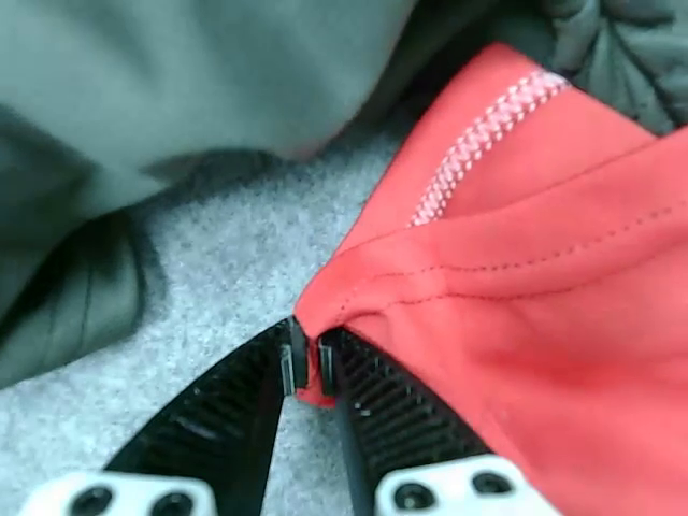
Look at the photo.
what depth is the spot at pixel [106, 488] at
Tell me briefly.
From where the picture was taken, the spot at pixel [106, 488] is about 71 millimetres away.
